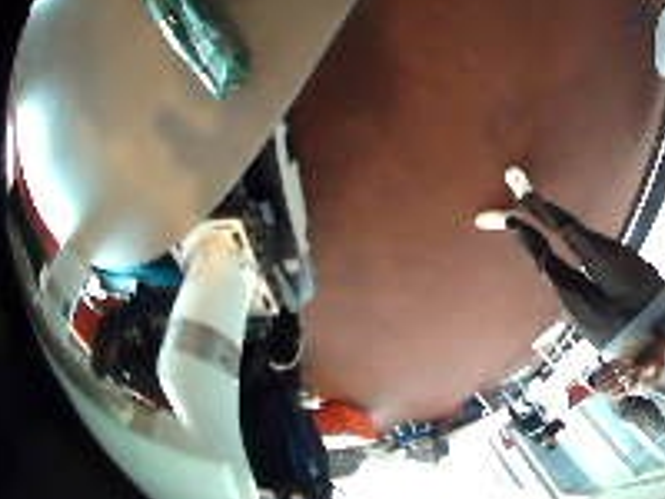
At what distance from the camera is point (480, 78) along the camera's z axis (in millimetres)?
717

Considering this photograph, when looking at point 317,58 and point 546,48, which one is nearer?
point 317,58

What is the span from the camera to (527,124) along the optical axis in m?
0.83

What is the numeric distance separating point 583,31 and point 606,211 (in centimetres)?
163.7

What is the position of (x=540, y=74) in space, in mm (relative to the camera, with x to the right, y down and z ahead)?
(892, -764, 651)

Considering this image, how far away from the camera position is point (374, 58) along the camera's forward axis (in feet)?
2.38

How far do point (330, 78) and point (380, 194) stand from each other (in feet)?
1.78

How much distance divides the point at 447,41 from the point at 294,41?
899 mm

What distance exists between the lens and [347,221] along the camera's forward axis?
1205 millimetres

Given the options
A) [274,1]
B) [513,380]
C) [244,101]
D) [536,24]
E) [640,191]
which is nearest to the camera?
[274,1]

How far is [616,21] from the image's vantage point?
0.30 meters

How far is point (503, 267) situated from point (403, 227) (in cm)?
91.1

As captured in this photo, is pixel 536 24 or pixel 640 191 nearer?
pixel 536 24

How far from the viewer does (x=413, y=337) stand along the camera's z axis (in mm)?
1966

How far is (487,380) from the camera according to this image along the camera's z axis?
3291 mm

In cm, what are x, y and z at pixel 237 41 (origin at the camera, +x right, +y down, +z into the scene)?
(-8.5, -13.3, 14.7)

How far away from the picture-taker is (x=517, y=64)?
64.6 centimetres

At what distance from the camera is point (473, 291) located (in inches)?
65.28

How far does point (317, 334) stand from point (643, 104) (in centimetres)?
293.0

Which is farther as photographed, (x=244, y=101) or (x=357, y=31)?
(x=357, y=31)

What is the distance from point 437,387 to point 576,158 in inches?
120.10

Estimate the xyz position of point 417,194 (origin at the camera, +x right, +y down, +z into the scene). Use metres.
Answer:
(0.383, -0.245, 1.109)

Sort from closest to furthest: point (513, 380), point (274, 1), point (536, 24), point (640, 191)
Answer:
point (274, 1) < point (536, 24) < point (640, 191) < point (513, 380)
